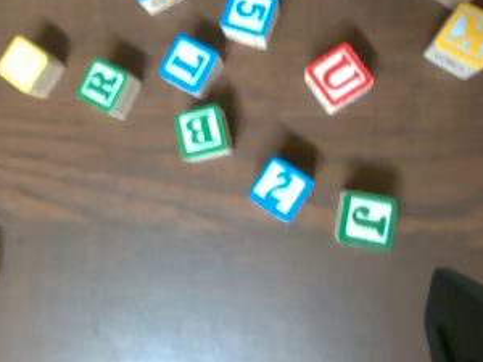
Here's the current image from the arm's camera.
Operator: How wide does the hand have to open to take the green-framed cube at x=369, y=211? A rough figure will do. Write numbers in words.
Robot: three centimetres
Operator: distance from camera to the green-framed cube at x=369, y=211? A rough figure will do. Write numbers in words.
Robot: thirty centimetres
